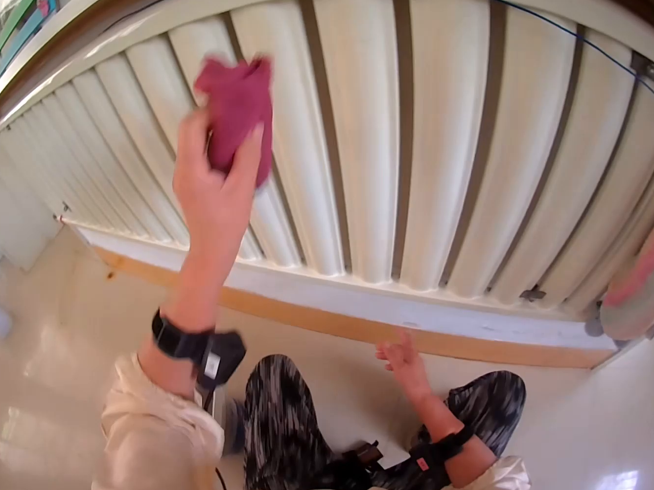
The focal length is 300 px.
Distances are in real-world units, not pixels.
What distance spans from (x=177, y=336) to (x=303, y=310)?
1.978ft

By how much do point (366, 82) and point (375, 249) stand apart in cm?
26.9

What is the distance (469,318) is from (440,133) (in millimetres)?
593

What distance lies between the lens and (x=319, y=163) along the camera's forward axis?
0.361 meters

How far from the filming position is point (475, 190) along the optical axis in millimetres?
330

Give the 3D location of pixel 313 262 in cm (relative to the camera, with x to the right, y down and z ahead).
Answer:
(-2.5, 3.3, 55.4)

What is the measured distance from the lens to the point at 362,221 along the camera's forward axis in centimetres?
42.8

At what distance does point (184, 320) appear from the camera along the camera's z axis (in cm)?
25.0

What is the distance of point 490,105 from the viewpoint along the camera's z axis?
9.48 inches

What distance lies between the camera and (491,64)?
0.207m

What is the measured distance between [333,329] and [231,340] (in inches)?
25.26

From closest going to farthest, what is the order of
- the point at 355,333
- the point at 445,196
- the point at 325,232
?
1. the point at 445,196
2. the point at 325,232
3. the point at 355,333

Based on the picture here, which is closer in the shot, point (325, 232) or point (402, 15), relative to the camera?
point (402, 15)

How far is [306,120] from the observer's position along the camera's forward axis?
316 millimetres

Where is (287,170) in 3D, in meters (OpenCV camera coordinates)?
(-0.051, -0.098, 0.385)

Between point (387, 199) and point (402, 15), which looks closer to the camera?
point (402, 15)

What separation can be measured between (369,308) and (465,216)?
22.04 inches

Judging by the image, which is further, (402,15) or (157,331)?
(157,331)

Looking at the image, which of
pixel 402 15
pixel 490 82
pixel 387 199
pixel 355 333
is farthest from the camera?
pixel 355 333

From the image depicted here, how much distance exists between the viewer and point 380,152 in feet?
1.070

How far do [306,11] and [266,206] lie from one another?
0.997 feet

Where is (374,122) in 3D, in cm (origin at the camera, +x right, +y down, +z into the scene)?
(5.2, -12.8, 29.6)

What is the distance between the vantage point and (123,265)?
1.318m
